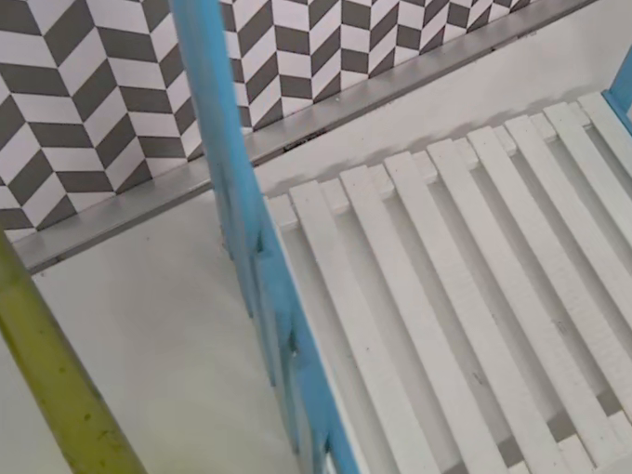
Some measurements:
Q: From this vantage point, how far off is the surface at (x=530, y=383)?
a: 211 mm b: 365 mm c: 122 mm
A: b
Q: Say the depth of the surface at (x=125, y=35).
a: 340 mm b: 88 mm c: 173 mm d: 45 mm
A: a
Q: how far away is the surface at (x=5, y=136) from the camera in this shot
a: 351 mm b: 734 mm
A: a
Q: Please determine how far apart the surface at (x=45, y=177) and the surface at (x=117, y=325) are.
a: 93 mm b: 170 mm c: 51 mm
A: a
